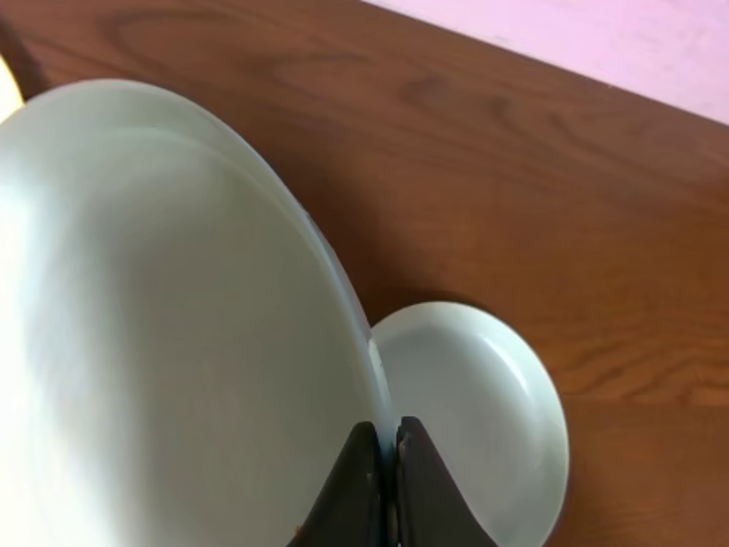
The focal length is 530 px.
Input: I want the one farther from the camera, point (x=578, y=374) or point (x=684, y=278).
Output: point (x=684, y=278)
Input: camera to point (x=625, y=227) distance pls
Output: approximately 52.2 cm
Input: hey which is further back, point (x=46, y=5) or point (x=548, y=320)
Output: point (x=548, y=320)
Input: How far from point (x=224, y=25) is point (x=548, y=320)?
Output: approximately 35.8 cm
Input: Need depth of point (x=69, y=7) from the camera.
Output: approximately 37.1 cm
